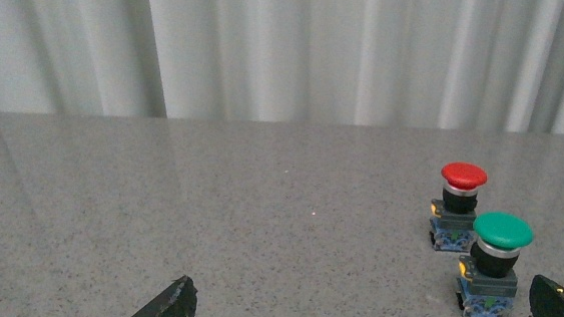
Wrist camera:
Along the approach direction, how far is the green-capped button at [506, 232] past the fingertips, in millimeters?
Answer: 139 mm more.
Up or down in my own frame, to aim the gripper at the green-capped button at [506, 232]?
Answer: Shift down.
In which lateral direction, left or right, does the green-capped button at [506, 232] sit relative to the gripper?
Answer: right
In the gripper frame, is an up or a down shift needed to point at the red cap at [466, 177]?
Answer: It's down in the gripper's frame.
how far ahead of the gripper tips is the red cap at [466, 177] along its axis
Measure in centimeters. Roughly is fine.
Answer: 22 cm from the fingertips.
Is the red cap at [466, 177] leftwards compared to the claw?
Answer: No.
